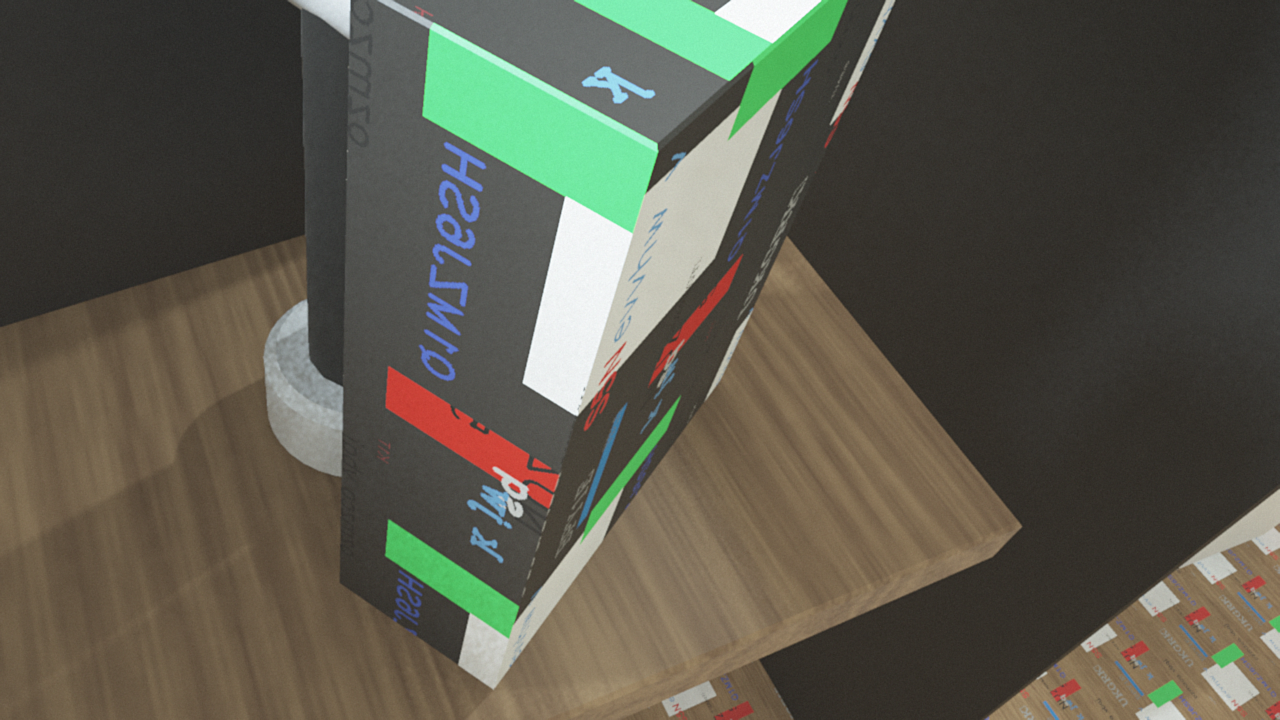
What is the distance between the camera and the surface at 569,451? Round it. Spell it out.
Eight inches
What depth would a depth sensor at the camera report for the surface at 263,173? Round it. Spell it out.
Fifteen inches
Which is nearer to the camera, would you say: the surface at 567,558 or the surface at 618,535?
The surface at 567,558
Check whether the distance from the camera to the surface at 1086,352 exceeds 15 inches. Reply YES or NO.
YES
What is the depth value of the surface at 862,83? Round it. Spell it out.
Thirty-five inches
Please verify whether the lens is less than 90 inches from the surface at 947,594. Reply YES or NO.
YES
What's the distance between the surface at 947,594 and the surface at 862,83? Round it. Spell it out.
Nineteen inches
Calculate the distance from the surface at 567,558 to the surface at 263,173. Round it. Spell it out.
Eight inches
